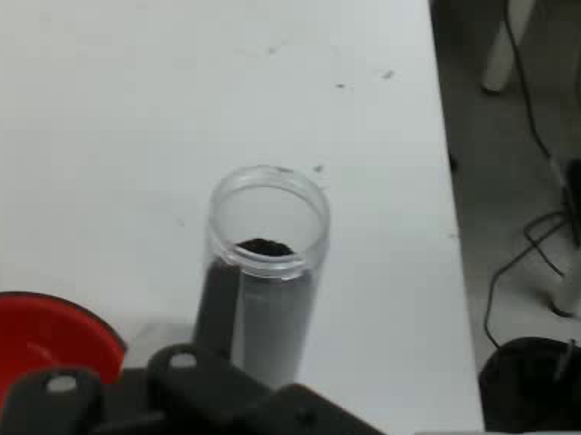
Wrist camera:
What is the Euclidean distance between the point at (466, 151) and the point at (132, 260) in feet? about 3.2 ft
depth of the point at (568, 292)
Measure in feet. about 4.3 ft
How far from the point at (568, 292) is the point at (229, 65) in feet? about 2.4 ft
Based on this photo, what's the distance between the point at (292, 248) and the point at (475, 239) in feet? about 3.1 ft
